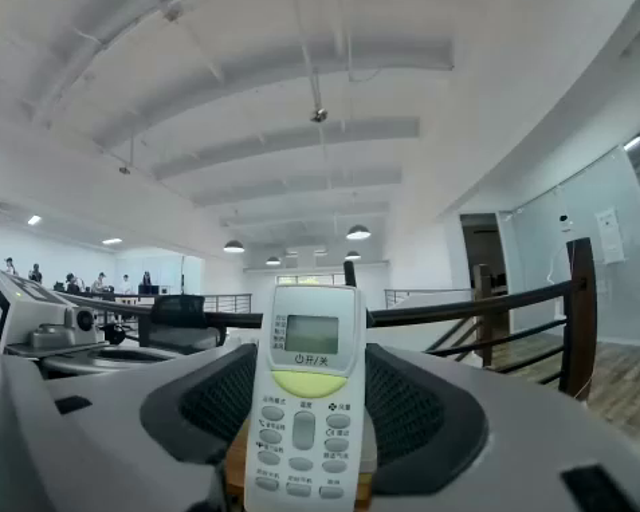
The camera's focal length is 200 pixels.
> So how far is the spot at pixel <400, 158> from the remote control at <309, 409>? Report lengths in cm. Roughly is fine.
Roughly 446 cm in a straight line.
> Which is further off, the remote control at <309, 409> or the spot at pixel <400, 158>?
The spot at pixel <400, 158>, by depth.
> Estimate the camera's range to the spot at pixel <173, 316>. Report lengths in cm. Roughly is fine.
Maybe 89 cm.
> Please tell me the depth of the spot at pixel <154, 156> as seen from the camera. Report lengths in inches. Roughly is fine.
About 112 in.
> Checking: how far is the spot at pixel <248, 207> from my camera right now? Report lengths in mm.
Maybe 4809 mm.
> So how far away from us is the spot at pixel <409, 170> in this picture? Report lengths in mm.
It's about 3756 mm away.
